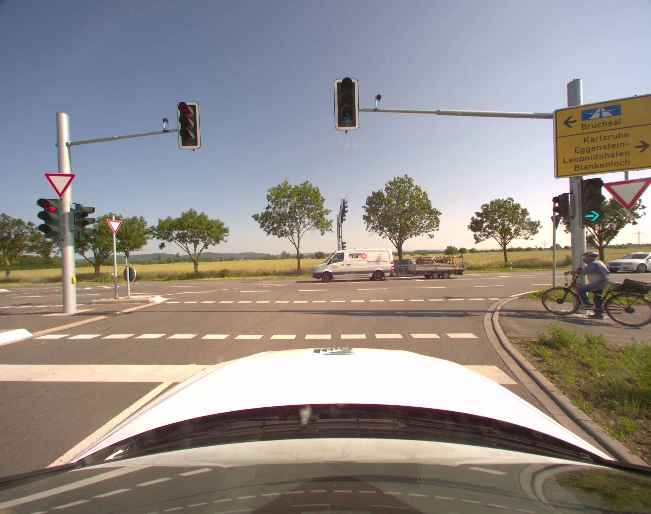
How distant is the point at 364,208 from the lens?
108 ft

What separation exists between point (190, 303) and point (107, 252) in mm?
34052

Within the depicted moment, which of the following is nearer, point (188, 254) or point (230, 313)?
point (230, 313)

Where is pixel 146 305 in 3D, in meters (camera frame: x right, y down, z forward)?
(-6.51, 1.73, 8.61)

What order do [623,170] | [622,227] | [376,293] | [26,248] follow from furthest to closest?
1. [26,248]
2. [622,227]
3. [376,293]
4. [623,170]

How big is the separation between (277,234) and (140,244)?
62.8 feet

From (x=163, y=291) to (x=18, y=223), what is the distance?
41754mm

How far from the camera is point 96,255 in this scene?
34461 mm

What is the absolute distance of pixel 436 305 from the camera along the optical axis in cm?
758

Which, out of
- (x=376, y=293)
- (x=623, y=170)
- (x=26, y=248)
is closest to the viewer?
(x=623, y=170)

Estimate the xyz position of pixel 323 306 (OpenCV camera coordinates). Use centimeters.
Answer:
(-22, 164, 793)

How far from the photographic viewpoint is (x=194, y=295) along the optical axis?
11.3 m

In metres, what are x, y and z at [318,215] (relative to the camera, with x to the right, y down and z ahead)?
(-1.55, -5.41, 33.23)

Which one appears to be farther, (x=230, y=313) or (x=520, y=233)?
(x=520, y=233)

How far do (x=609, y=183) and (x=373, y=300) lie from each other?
22.8 feet

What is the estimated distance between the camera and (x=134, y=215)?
3762 cm

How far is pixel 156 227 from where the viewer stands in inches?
1208

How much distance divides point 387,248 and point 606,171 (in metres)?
12.2

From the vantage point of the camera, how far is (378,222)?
35.8 meters

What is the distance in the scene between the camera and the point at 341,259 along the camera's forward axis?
17632 mm

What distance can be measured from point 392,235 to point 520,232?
16908mm

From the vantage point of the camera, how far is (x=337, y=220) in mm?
24689

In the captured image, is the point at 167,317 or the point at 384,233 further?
the point at 384,233
